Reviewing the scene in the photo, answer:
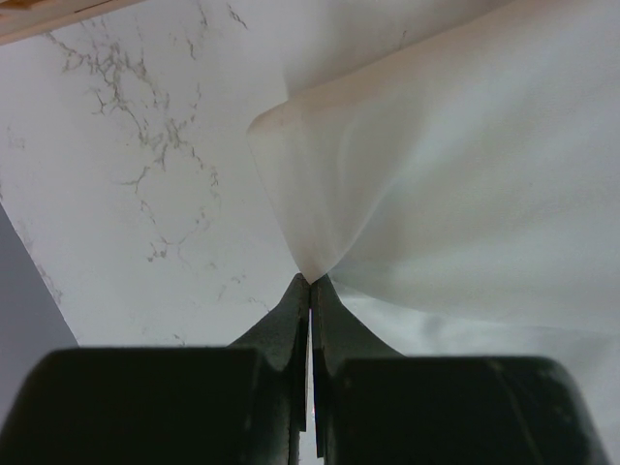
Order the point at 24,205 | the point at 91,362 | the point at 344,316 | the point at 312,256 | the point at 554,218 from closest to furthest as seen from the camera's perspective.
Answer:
the point at 91,362 → the point at 344,316 → the point at 554,218 → the point at 312,256 → the point at 24,205

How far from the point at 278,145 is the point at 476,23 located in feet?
0.24

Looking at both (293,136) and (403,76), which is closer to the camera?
(403,76)

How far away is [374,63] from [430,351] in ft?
0.38

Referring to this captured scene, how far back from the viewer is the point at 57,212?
7.72 inches

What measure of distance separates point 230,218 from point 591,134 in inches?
5.11

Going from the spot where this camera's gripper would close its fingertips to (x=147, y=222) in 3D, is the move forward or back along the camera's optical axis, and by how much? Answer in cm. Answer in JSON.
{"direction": "forward", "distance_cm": 3.0}

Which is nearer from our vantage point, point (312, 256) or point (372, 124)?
point (372, 124)

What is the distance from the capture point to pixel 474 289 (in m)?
0.14

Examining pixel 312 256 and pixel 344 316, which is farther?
pixel 312 256

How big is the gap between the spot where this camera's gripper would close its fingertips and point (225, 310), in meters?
0.06

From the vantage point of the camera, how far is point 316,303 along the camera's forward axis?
107mm

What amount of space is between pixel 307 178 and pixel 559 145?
80mm

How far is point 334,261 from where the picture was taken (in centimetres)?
14.9

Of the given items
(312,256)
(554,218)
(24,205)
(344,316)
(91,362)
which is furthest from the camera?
(24,205)

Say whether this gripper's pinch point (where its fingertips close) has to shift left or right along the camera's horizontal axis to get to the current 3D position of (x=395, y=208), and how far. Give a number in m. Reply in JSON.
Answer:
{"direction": "right", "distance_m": 0.030}

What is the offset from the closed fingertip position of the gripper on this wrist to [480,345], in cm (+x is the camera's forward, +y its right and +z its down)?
(0.1, 6.8, 2.6)

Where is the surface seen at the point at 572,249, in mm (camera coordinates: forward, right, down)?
(121, 83, 5)

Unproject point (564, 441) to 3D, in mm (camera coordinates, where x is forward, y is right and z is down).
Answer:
(29, 19, 16)

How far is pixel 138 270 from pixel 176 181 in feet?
0.21

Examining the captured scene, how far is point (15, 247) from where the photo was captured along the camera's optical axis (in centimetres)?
22.4

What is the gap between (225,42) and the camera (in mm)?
128

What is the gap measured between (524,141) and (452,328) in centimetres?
7.6

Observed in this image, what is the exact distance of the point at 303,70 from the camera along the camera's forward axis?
0.12 m

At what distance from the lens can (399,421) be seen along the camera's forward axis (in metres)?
0.03

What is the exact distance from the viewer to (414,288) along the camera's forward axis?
0.471 ft

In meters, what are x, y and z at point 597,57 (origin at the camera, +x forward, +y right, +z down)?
(0.098, 0.073, -0.046)
